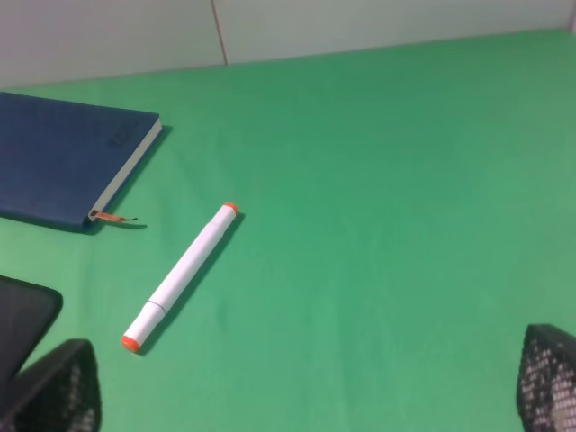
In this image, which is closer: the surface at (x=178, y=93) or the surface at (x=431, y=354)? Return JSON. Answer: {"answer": "surface at (x=431, y=354)"}
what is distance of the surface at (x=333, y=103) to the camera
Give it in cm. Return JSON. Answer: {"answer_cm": 59.5}
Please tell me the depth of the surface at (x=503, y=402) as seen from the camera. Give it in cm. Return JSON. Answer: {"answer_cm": 35.5}
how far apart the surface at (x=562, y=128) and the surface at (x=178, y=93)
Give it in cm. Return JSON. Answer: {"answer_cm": 41.3}
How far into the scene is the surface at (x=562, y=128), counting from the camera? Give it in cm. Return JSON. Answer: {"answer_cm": 53.0}
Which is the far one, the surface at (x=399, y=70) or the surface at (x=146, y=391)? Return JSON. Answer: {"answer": "surface at (x=399, y=70)"}
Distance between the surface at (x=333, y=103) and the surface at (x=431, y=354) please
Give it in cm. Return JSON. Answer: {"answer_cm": 31.1}
